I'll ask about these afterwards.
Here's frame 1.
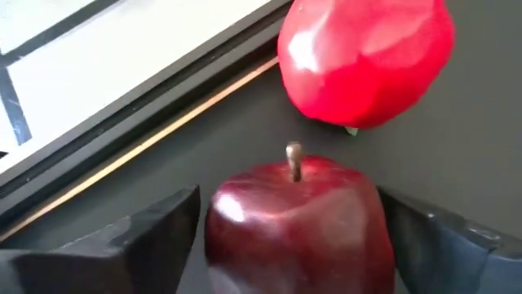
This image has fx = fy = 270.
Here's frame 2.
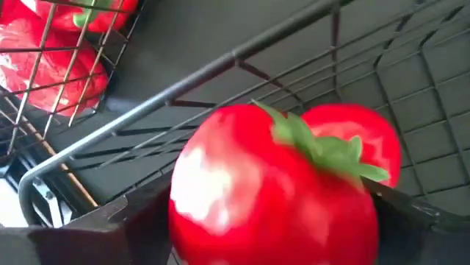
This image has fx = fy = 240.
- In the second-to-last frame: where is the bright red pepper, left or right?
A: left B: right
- B
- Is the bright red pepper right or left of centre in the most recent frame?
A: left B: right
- A
